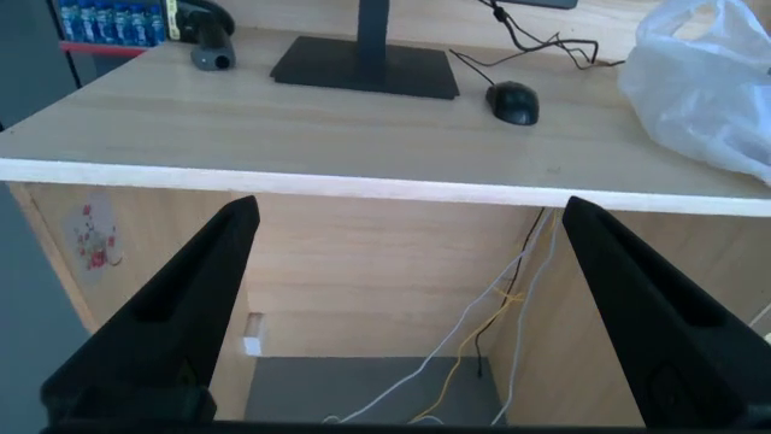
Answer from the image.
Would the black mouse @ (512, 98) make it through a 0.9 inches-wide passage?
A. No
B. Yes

A.

